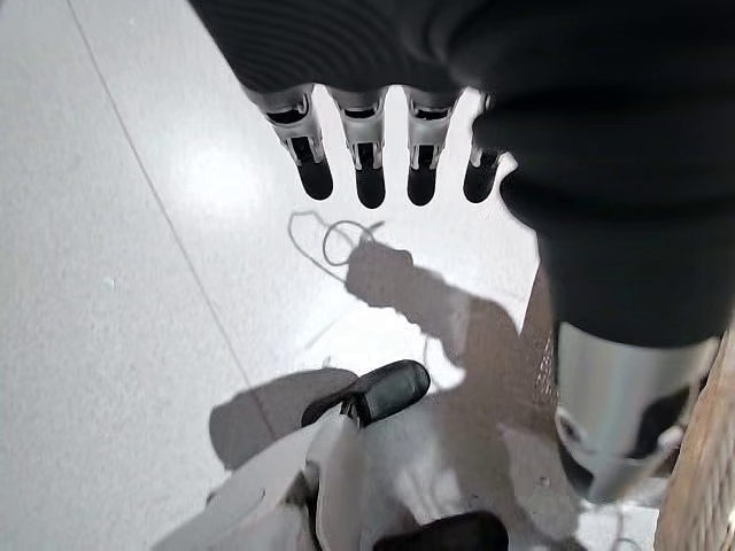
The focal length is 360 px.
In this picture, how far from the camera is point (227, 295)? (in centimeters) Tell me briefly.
Point (227, 295) has a depth from the camera of 51.8 centimeters.
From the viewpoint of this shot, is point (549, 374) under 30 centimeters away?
no
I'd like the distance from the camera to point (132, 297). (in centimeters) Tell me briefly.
Point (132, 297) sits 51.3 centimeters from the camera.
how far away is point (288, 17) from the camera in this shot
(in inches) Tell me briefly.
The estimated depth of point (288, 17) from the camera is 2.7 inches.
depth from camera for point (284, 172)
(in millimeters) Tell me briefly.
From where the picture was taken, point (284, 172) is about 534 millimeters away.
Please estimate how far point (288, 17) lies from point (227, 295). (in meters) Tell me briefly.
Measured in 3D, the distance from point (288, 17) to point (227, 295) is 0.494 meters.
